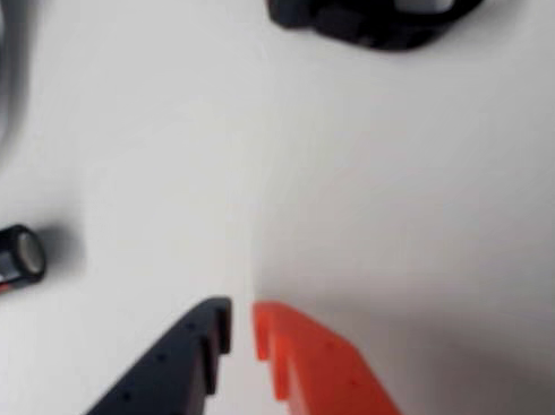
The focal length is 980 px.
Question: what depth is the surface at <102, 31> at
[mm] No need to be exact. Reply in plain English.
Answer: The surface at <102, 31> appears at a camera distance of 167 mm.

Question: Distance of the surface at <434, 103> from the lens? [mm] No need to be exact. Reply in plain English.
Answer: Along the camera's viewing axis, the surface at <434, 103> is 160 mm out.

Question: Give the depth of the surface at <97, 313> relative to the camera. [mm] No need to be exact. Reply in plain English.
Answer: The distance between the camera and the surface at <97, 313> comes out to 164 mm.

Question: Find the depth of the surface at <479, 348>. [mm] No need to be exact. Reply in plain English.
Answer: The surface at <479, 348> lies at roughly 155 mm from the camera.

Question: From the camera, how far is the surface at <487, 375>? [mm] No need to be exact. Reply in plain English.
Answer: The surface at <487, 375> appears at a camera distance of 155 mm.

